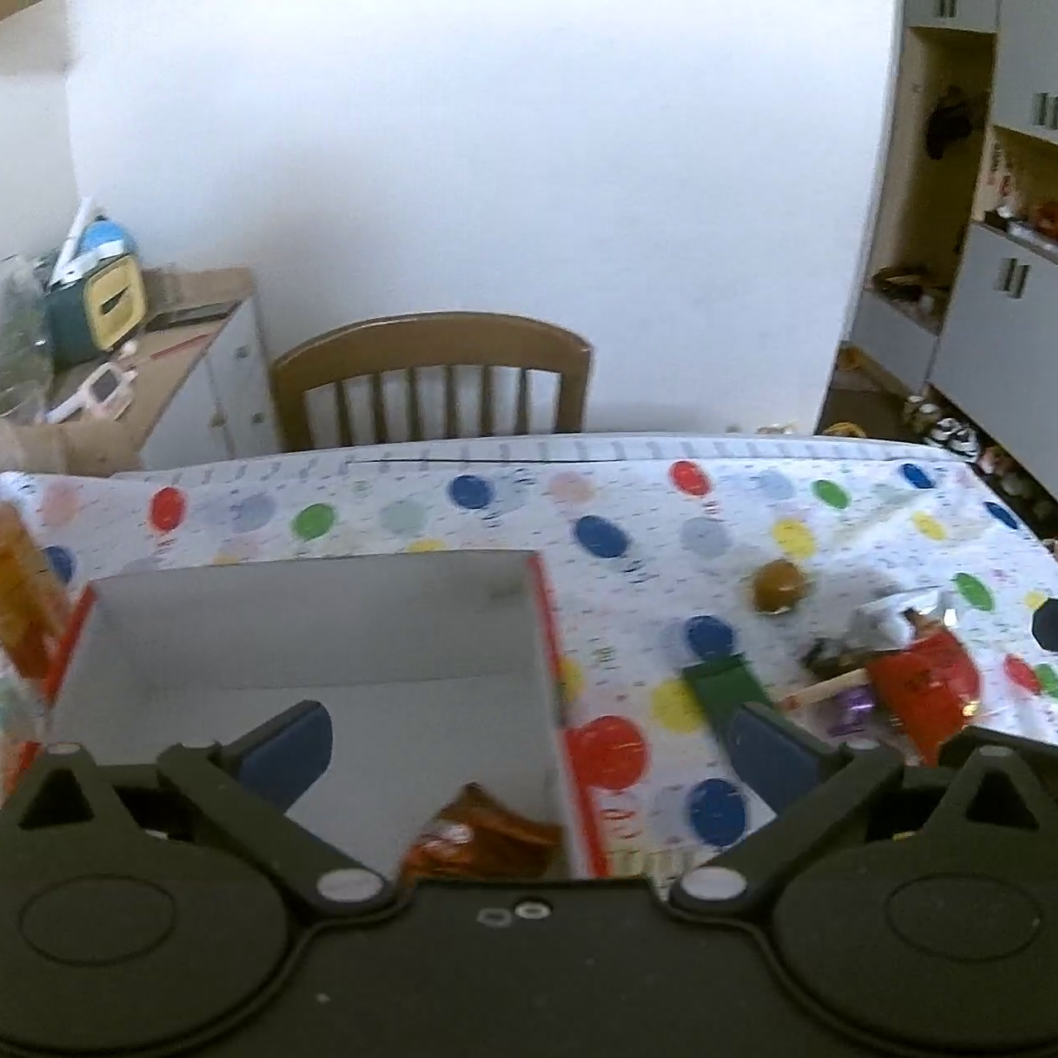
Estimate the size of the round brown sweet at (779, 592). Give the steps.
Physical size ≈ 4.1 cm
Edge pixels: (765, 563), (789, 611)
Size in pixels = √((789 - 765)² + (611 - 563)²) = 54 px
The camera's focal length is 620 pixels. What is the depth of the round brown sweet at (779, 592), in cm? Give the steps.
Distance = focal length · physical size / size in pixels = 620 · 4.1 / 54 = 47.1 cm
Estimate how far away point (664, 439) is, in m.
0.631
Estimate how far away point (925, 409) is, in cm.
218.3
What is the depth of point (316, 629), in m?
0.353
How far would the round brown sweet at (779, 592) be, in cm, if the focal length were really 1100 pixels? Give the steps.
Distance = focal length · physical size / size in pixels = 1100 · 4.1 / 54 = 83.5 cm
